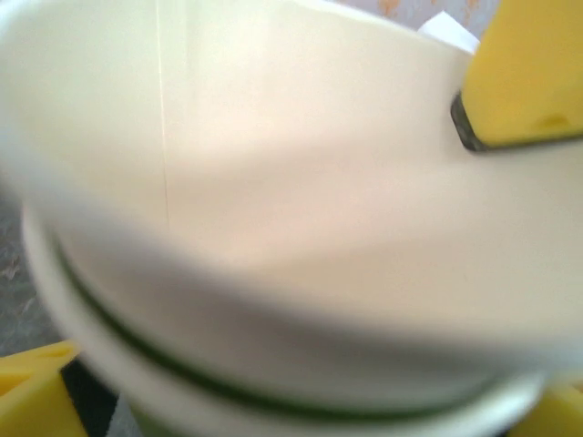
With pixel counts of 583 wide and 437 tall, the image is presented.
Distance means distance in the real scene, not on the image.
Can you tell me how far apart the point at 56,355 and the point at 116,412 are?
0.133m

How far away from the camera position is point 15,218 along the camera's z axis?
273 millimetres

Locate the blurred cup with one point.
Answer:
[273,182]

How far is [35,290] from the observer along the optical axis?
0.230m

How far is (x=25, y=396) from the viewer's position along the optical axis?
6.3cm

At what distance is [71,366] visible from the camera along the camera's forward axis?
74 millimetres

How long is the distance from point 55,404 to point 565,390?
3.78 inches

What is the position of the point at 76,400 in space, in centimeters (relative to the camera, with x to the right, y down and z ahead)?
(-4.4, 3.8, 7.5)

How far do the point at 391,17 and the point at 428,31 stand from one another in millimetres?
97

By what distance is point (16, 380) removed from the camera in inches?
2.87

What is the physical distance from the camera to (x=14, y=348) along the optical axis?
0.666 ft

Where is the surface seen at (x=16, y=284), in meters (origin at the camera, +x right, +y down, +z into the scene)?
(-0.177, 0.043, 0.232)

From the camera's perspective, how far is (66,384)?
0.233 ft

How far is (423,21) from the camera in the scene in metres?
0.490
